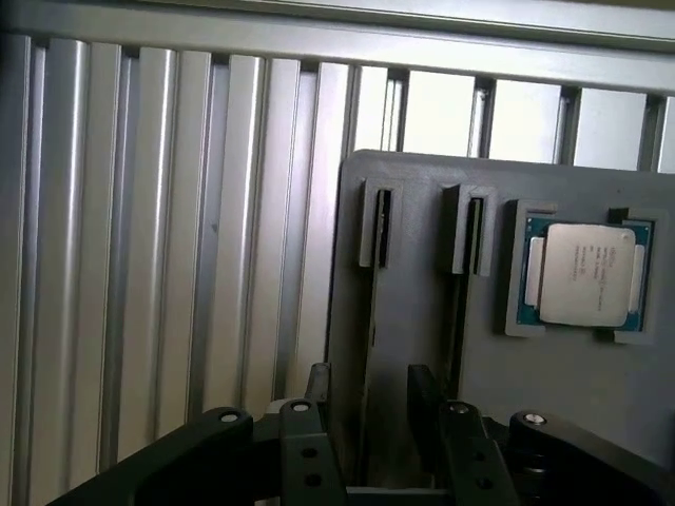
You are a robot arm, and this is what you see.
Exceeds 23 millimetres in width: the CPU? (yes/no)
Yes.
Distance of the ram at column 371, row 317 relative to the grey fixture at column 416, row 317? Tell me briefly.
Just about 21 millimetres.
